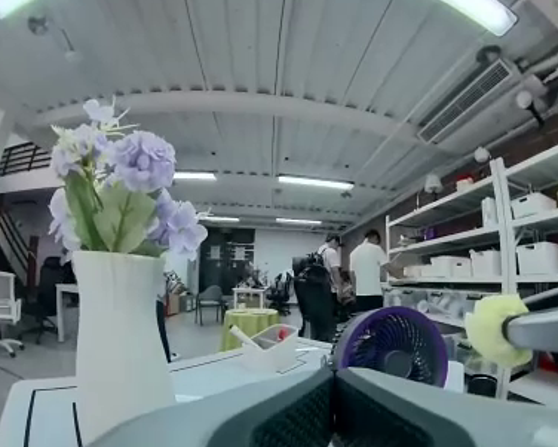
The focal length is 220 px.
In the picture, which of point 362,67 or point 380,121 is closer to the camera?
point 362,67

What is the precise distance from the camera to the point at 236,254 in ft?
16.799

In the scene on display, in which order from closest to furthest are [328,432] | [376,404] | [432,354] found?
[376,404] < [328,432] < [432,354]

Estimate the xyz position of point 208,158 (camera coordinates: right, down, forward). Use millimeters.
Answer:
(-1174, -1080, 3760)

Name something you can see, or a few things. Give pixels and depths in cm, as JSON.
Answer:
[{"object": "fan", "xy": [391, 348], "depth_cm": 23.4}]

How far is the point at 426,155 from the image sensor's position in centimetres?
283.8

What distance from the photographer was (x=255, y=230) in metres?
5.295

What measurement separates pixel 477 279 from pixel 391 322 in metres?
1.969

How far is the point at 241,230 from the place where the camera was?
17.230 feet

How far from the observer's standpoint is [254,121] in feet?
9.260

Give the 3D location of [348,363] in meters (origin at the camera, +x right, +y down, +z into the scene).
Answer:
(0.074, 0.160, 0.217)

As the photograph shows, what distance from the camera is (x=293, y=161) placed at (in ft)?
12.165

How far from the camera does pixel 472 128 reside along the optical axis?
178.4 centimetres

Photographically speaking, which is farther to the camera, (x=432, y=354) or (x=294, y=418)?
(x=432, y=354)

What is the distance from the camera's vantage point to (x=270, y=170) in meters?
4.076

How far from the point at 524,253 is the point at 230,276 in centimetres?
498.7

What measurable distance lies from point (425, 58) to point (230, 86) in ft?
6.260

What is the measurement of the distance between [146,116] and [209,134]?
0.867m
